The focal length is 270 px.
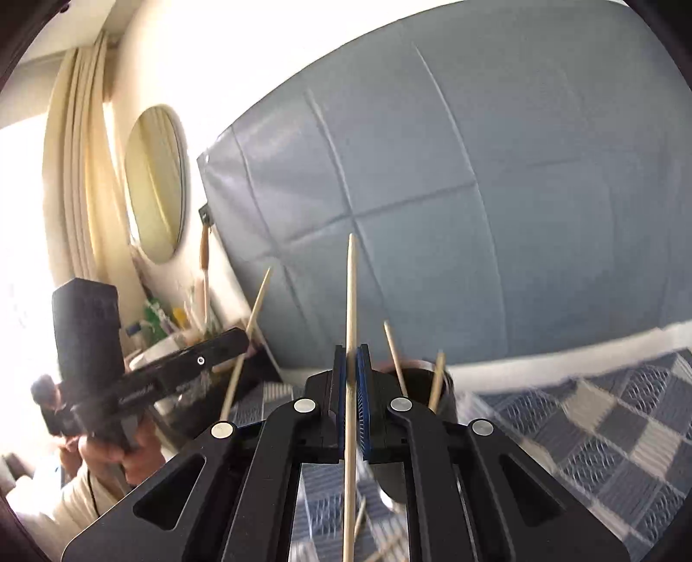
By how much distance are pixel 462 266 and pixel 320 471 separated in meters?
0.375

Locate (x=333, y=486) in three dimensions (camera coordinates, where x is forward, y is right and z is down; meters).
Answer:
(0.292, -0.016, 0.275)

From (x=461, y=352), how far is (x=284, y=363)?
46.5cm

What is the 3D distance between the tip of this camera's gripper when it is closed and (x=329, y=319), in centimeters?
41.7

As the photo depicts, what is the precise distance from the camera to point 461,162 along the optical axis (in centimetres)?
31.9

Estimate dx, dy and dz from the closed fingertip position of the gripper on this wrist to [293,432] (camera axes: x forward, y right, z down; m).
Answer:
(-0.062, -0.016, 0.005)

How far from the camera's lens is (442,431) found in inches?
2.61

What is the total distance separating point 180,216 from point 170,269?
260mm

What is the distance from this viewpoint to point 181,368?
0.144 meters

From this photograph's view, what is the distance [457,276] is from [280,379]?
55.9 cm

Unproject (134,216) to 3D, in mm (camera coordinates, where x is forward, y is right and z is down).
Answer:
(855, -910, -305)

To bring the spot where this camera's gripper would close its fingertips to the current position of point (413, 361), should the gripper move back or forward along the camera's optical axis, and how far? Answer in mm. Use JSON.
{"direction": "forward", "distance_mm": 138}

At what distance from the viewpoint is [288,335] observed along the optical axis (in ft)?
2.080

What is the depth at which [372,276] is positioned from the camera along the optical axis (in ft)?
1.500

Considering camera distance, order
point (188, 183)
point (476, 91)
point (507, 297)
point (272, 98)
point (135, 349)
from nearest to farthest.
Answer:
point (476, 91)
point (507, 297)
point (272, 98)
point (188, 183)
point (135, 349)

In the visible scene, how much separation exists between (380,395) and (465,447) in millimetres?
35

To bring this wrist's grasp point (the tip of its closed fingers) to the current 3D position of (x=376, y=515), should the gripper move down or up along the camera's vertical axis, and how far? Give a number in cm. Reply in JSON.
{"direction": "down", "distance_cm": 23.6}

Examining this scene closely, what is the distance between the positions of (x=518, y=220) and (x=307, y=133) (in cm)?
36.9

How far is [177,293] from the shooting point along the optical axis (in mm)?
819

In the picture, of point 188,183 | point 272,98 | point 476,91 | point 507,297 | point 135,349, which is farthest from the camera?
point 135,349

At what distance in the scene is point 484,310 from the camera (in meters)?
0.382

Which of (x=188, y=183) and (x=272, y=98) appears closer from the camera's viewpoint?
(x=272, y=98)

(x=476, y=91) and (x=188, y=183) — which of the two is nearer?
(x=476, y=91)

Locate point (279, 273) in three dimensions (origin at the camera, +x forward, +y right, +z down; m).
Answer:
(0.565, -0.143, -0.029)

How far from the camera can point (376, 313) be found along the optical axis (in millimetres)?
483

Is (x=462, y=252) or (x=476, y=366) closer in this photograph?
(x=462, y=252)

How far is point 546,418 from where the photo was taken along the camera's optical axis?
0.252 meters
